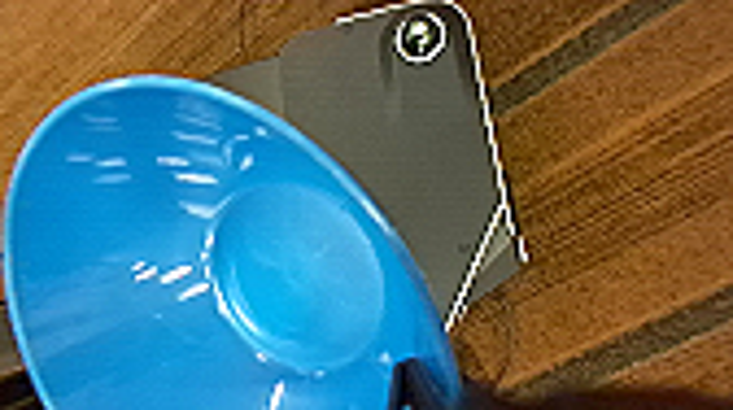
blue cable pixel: Blue cable not found.
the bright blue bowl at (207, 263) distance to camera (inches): 7.3
